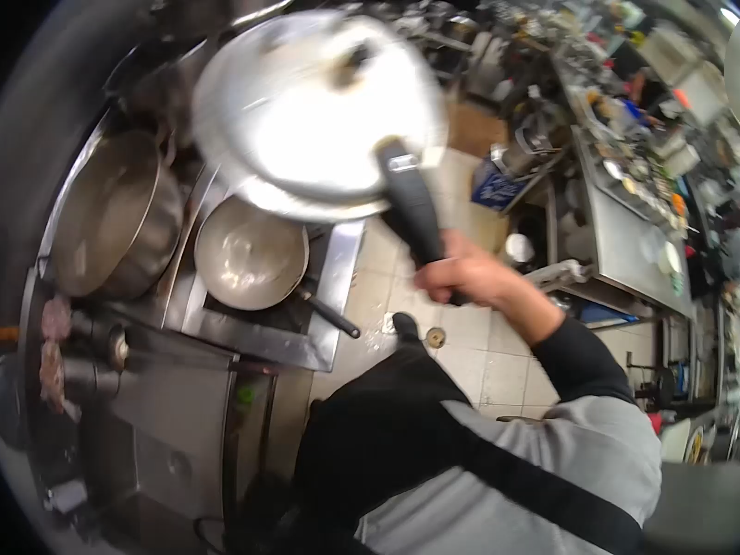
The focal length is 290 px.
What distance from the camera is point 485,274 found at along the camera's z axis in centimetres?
27.5

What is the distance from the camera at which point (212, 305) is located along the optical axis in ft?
2.252

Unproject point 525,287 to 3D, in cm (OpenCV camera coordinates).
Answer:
(17.5, 1.1, 28.8)

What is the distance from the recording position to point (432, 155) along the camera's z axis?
0.296m

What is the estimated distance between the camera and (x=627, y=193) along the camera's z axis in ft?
2.310

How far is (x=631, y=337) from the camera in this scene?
1.464 m

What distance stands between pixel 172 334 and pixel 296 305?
39.3 cm

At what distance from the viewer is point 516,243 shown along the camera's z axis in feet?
4.528

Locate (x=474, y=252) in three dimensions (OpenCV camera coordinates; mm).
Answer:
(111, -28, 292)

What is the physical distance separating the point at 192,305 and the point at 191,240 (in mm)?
177

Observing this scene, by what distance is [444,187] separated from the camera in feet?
5.060

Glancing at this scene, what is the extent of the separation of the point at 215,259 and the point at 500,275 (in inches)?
26.79

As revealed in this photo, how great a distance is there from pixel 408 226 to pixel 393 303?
122.8cm

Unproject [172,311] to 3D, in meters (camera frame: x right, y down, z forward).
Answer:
(-0.510, 0.085, 0.601)

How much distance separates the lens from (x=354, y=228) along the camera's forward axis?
750 mm

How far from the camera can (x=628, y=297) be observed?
2.916 feet
